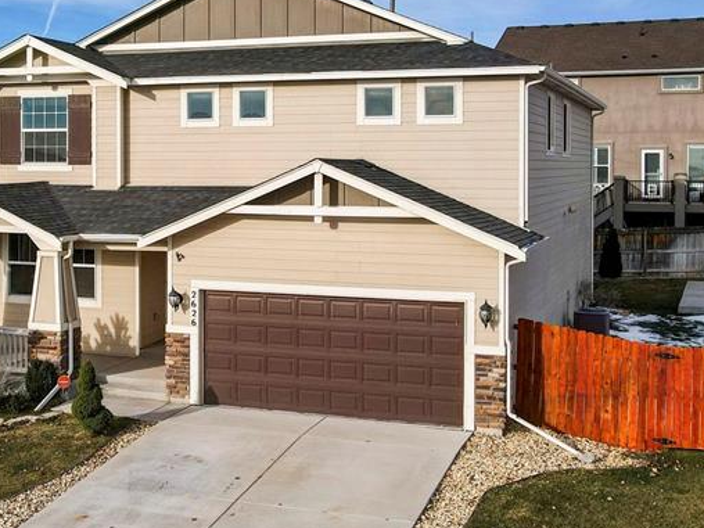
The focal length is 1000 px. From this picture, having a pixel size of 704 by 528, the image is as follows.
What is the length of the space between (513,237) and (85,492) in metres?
7.12

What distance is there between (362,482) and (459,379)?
3011 mm

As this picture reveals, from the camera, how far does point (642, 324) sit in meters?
23.9

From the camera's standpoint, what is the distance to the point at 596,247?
113ft

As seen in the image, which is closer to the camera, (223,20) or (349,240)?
(349,240)

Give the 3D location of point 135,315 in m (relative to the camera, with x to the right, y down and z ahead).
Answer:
(-4.19, 1.00, 19.06)

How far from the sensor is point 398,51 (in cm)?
1843

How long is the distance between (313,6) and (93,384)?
9.41 m

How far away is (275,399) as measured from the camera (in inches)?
614

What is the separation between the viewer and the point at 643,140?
4025cm

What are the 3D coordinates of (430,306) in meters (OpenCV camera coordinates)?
(1.12, 0.62, 14.85)

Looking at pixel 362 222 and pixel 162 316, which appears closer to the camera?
pixel 362 222

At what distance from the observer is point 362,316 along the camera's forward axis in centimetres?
1516

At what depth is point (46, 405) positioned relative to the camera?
50.6ft

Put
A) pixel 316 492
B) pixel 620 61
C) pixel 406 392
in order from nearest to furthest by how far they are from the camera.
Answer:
pixel 316 492 → pixel 406 392 → pixel 620 61

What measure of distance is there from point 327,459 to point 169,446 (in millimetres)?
2186

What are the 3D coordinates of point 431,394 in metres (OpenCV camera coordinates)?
(1.14, 1.90, 14.92)

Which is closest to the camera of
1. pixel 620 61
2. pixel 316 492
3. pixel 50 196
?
pixel 316 492

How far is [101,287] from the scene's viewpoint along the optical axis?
1915cm

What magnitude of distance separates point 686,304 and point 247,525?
18.9 metres

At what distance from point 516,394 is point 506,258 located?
2.20 meters

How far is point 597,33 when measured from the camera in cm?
4271

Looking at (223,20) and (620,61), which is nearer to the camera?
(223,20)
